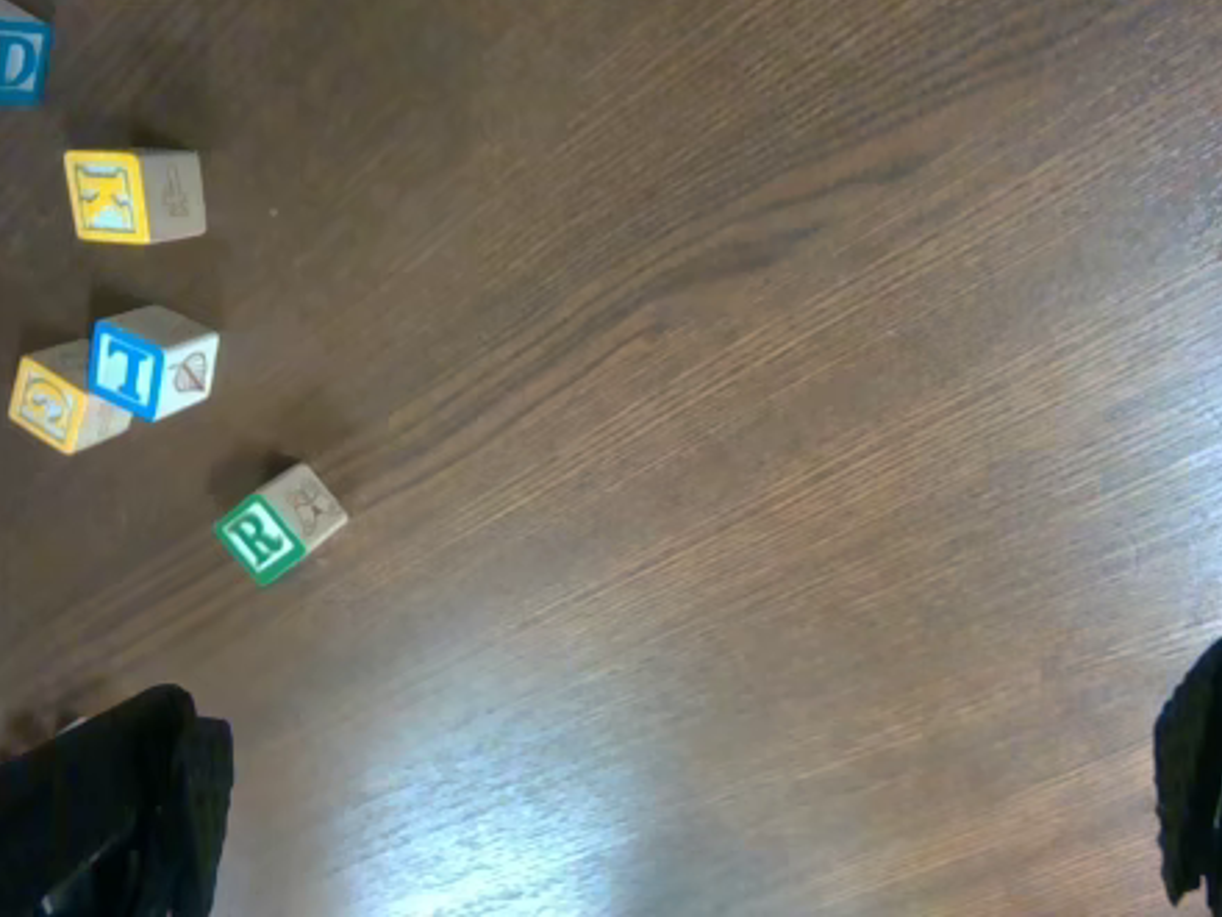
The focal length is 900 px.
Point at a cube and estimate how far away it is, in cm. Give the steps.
Pixel: (287, 518)
Edge pixels: (236, 559), (327, 487)
Span in pixels = √((327 − 236)² + (559 − 487)²) = 116 px
True span ≈ 4.3 cm
Distance from the camera = focal length × true span ÷ span in pixels = 900 × 4.3 ÷ 116 = 33.4 cm
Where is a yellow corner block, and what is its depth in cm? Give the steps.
Pixel: (104, 170)
Edge pixels: (100, 152), (114, 240)
Span in pixels = √((114 − 100)² + (240 − 152)²) = 89 px
True span ≈ 3.0 cm
Distance from the camera = focal length × true span ÷ span in pixels = 900 × 3.0 ÷ 89 = 30.3 cm
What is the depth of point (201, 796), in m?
0.090
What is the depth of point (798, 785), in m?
0.357
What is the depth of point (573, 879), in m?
0.399
